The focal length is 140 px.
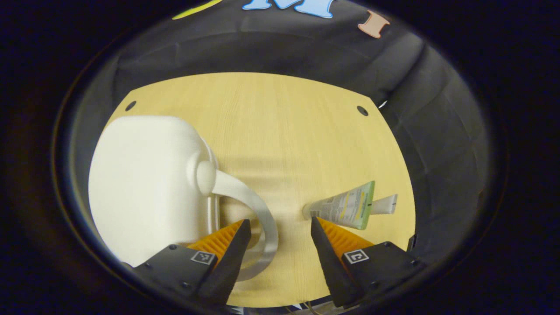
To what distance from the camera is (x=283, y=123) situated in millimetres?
346

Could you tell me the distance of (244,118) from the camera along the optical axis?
1.088 feet

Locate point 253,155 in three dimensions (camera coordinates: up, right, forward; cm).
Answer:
(1.2, -5.7, 29.1)

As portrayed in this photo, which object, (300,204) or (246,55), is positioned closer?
(300,204)

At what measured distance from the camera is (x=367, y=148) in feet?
1.23

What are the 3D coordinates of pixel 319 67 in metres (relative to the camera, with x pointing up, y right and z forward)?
(0.540, 0.204, 0.546)

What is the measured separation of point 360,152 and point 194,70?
2.822 feet

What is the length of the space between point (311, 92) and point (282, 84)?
10.9 cm

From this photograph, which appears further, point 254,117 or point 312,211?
point 254,117

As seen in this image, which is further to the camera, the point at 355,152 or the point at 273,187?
the point at 355,152

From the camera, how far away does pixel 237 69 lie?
538 millimetres

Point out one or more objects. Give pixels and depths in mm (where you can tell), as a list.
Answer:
- white hard suitcase [144,192]
- slimmer white tube [385,204]
- green-and-white tube [345,205]: 140 mm
- wooden table [280,131]: 333 mm

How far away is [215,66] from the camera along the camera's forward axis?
0.50 metres

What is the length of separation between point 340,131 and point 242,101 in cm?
30.3

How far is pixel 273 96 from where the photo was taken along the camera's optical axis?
1.272ft

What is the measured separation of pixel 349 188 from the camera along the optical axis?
0.30m

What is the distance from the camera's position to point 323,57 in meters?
0.49

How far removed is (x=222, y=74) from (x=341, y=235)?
0.61m
